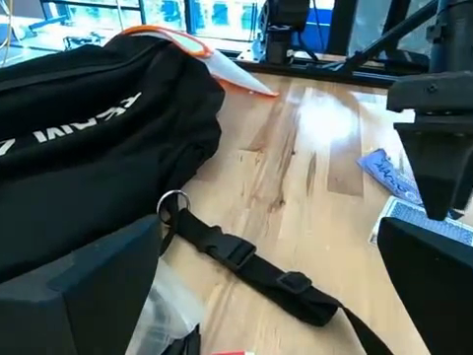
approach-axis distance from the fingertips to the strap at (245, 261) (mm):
147
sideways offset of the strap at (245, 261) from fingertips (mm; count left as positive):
4
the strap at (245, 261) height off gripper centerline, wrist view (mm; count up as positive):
-110
